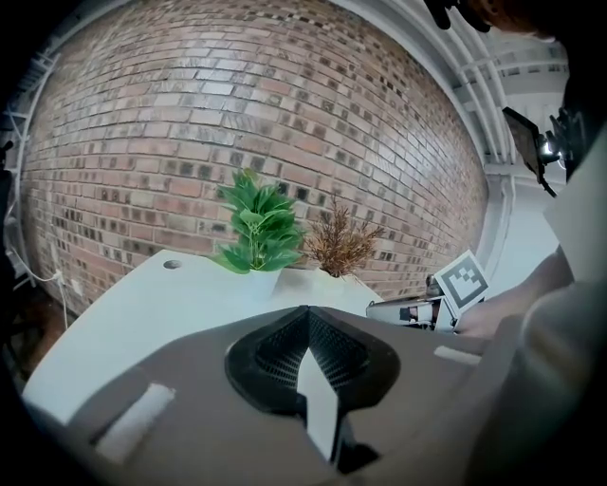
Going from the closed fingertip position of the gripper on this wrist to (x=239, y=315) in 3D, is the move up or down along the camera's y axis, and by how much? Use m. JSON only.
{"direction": "down", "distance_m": 0.108}

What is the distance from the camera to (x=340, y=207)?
1.822 feet

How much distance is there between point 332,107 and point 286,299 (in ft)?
2.260

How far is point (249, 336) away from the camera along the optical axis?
6.4 cm

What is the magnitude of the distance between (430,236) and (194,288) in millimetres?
1293

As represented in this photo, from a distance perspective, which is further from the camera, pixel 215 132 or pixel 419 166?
pixel 419 166

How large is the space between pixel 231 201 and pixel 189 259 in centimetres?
28.8

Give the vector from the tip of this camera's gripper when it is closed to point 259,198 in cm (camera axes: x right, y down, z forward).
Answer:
(-10.4, -13.9, 17.5)

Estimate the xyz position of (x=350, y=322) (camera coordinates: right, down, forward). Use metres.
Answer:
(0.029, 0.053, 0.081)

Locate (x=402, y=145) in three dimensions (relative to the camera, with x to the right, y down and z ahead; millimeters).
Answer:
(493, -478, 567)

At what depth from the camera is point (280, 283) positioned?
43.1 centimetres

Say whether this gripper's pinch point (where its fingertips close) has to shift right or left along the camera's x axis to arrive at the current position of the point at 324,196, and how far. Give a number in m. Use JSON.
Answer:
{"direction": "right", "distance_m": 0.065}

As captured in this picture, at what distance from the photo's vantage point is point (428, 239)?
835mm

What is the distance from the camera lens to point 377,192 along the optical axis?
1.942ft

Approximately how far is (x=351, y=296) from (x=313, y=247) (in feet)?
0.765

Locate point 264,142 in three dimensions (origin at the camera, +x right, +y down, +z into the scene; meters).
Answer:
(-0.135, -0.318, 0.407)

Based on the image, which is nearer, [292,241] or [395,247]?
[292,241]

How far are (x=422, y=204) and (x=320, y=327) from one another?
984mm

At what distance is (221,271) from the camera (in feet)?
1.311

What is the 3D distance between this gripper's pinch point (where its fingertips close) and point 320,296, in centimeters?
33.3

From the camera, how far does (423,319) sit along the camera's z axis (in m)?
0.155

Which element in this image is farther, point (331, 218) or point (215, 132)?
point (331, 218)

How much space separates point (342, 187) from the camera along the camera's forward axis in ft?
1.754

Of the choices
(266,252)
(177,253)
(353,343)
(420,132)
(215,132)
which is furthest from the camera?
(420,132)

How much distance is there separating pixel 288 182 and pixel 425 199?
2.750 feet

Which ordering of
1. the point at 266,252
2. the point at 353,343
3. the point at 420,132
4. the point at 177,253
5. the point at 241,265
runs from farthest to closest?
the point at 420,132 > the point at 177,253 > the point at 266,252 > the point at 241,265 > the point at 353,343

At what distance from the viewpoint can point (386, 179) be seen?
1.931ft
